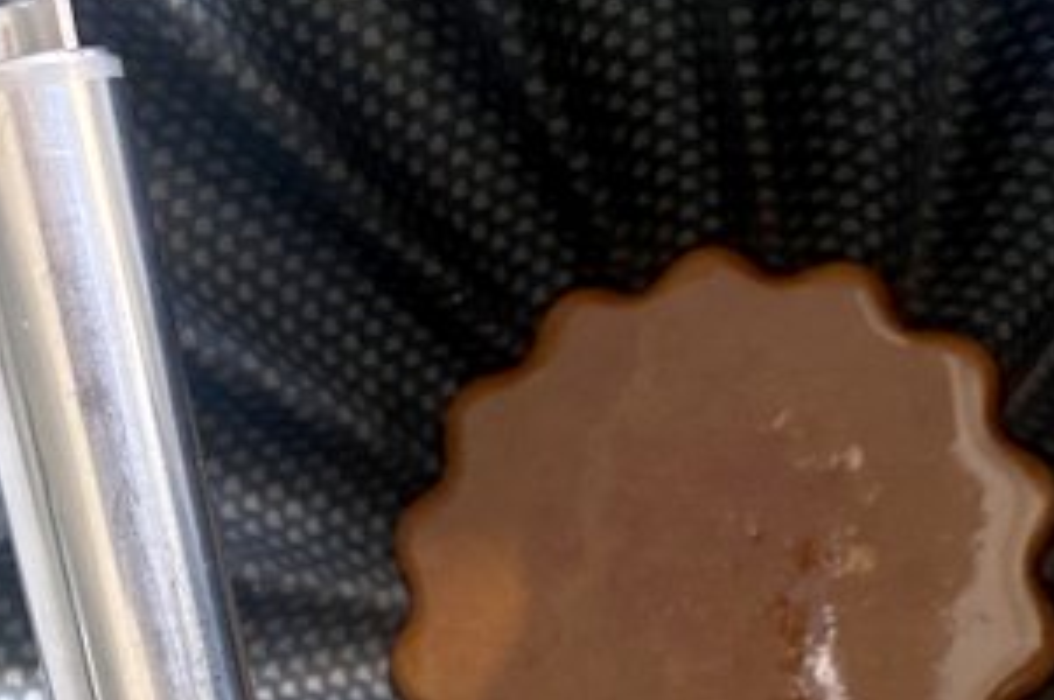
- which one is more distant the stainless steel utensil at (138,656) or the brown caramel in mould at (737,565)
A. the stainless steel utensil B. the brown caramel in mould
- B
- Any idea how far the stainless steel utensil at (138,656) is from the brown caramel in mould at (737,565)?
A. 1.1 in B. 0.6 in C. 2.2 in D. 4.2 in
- D
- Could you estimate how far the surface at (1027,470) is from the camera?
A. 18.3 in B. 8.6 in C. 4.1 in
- A
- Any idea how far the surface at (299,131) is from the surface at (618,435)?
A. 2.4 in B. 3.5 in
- A
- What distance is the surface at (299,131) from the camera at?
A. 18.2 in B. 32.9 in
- A
